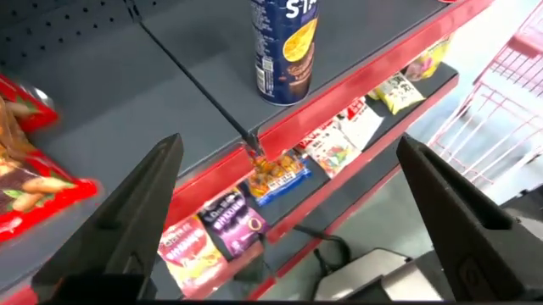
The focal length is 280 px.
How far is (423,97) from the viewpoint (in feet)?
2.903

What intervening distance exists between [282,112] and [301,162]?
0.429m

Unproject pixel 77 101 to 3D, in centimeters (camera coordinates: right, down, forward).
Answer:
(-24.2, -7.2, 34.6)

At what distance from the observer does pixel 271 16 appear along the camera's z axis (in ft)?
0.797

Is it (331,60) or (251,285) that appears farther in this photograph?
(251,285)

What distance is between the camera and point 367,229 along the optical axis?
47.12 inches

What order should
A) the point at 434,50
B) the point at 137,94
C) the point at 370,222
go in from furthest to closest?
the point at 370,222, the point at 434,50, the point at 137,94

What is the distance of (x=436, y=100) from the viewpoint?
3.078 ft

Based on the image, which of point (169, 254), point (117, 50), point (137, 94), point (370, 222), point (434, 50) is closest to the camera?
point (137, 94)

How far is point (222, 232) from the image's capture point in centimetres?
65.3

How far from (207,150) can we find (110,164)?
0.104 metres

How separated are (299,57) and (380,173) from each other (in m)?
1.028

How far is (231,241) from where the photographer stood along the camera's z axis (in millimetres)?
645

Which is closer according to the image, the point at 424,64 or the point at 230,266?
the point at 230,266

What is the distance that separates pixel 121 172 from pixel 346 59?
30.5cm

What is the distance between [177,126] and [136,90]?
0.289 ft

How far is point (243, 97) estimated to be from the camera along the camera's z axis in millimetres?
341

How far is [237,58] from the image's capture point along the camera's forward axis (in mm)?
376

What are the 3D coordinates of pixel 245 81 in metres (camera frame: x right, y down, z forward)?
(-0.032, -0.098, 0.355)

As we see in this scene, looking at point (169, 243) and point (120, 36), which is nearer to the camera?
point (120, 36)

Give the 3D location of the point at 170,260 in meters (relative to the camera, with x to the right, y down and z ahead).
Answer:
(-0.223, 0.225, 0.614)

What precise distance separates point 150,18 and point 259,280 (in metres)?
0.843

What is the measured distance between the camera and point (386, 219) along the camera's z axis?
1220mm
